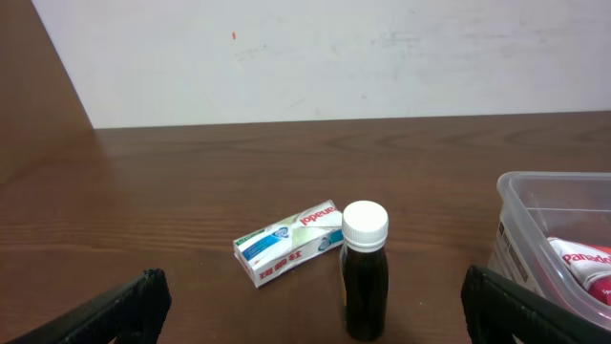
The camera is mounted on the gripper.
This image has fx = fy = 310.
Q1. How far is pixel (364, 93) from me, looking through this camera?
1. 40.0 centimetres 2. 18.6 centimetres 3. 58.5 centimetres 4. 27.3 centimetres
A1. 3

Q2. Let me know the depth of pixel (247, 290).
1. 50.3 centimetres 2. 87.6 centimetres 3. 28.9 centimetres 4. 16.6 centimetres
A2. 3

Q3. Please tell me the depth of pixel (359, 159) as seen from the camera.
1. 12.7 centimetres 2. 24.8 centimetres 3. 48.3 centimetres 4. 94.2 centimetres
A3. 3

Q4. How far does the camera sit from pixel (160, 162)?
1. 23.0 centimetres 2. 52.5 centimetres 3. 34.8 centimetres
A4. 2

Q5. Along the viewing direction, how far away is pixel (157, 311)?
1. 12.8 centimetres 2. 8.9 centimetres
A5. 2

